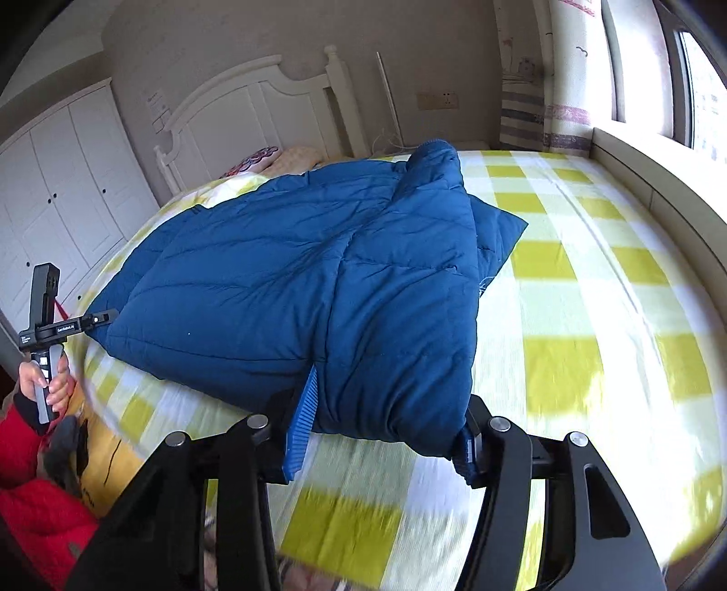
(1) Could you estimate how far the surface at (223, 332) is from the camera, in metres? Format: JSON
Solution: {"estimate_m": 0.130}
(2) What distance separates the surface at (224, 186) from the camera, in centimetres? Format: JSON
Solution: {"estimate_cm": 62.5}
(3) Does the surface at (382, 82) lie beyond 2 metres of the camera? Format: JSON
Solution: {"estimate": false}
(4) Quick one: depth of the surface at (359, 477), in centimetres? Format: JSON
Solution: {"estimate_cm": 12.5}
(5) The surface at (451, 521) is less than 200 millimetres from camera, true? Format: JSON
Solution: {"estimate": true}
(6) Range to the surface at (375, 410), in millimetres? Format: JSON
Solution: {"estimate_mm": 92}
